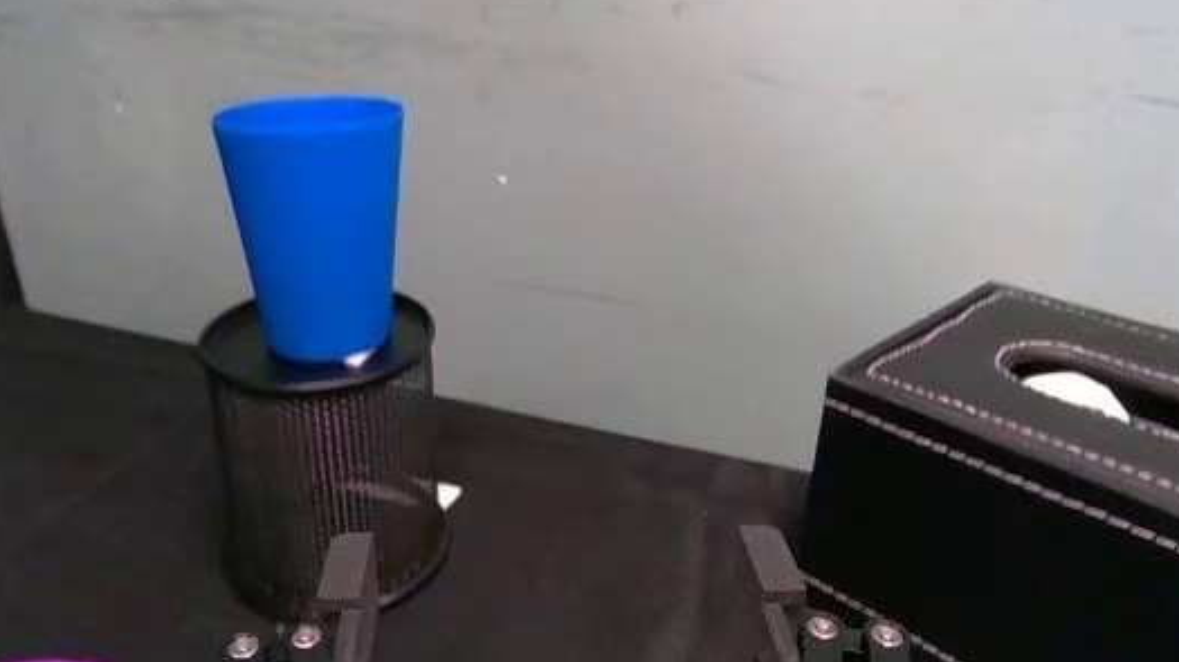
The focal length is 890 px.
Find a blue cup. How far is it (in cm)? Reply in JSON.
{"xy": [308, 162], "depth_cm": 27.0}
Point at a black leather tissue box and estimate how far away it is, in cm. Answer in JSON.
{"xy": [1022, 526], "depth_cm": 25.7}
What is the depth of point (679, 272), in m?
0.686
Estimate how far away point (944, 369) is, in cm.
29.9
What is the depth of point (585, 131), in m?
0.676
